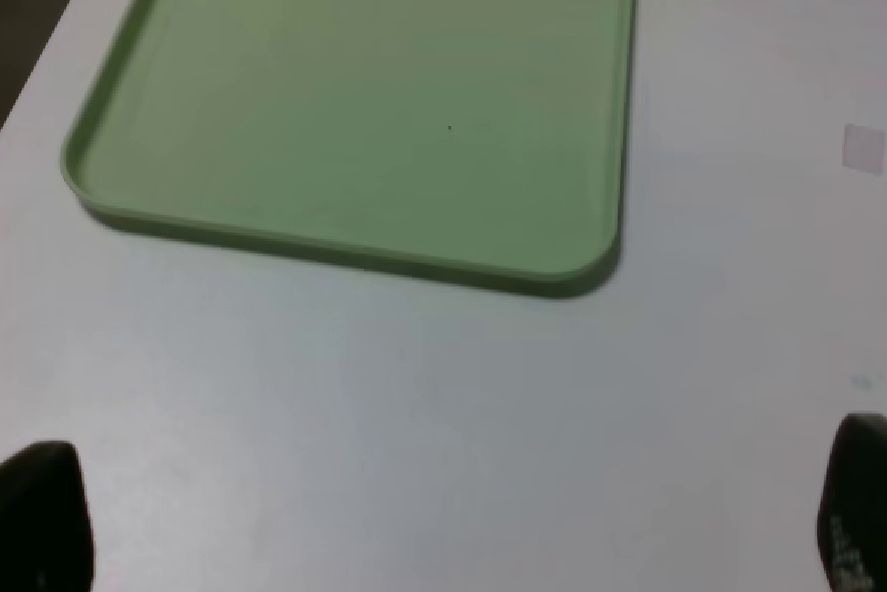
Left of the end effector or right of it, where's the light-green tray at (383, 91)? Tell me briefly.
The light-green tray at (383, 91)? left.

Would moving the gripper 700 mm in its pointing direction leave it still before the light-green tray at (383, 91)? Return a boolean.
false

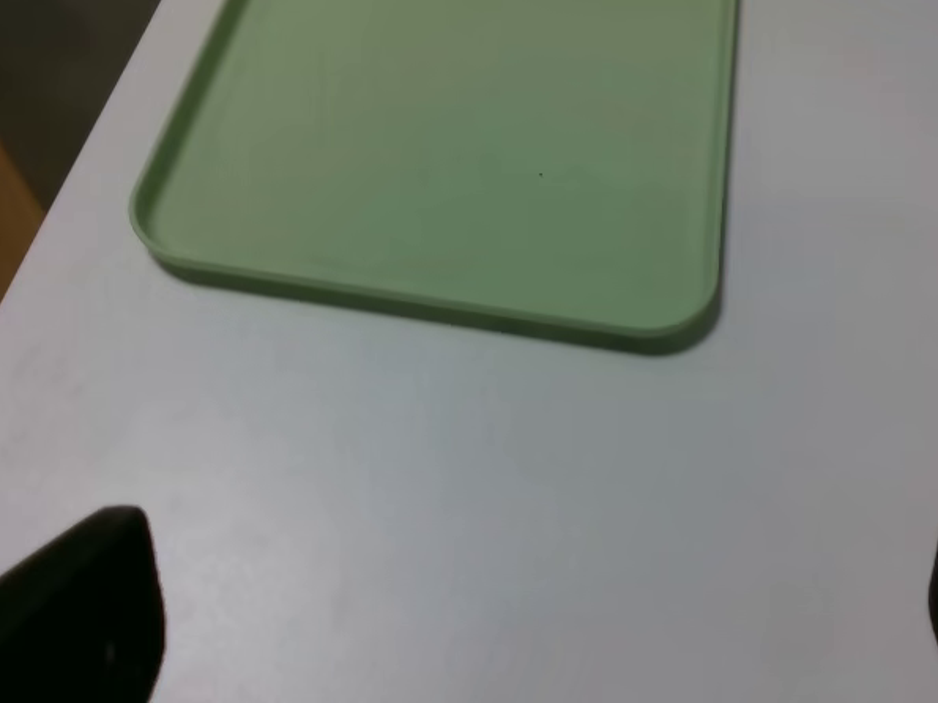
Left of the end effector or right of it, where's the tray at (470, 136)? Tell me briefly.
The tray at (470, 136)? left.

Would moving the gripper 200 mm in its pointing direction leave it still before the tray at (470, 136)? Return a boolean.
true

